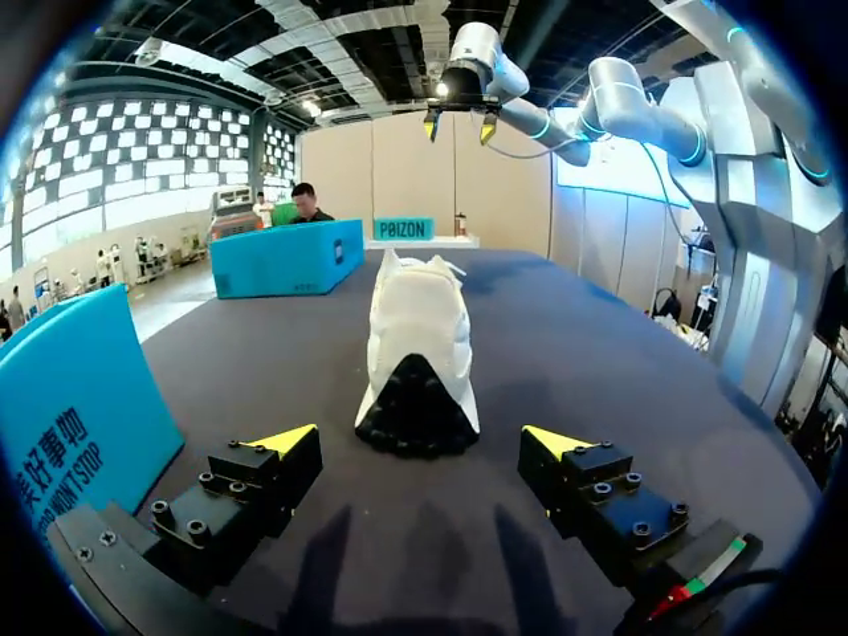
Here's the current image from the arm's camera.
Q: If the photo is trimmed a little at a time from the top, which of the shoe seen at (x=419, y=407) or the shoebox seen at (x=301, y=259) gets cut off first? Return JSON.
A: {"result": "the shoebox"}
Q: Suppose a depth-based mist overlay is applied to the picture. Which of the shoebox seen at (x=301, y=259) or the shoe seen at (x=419, y=407) would be hidden less by the mist? Return JSON.
A: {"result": "the shoe"}
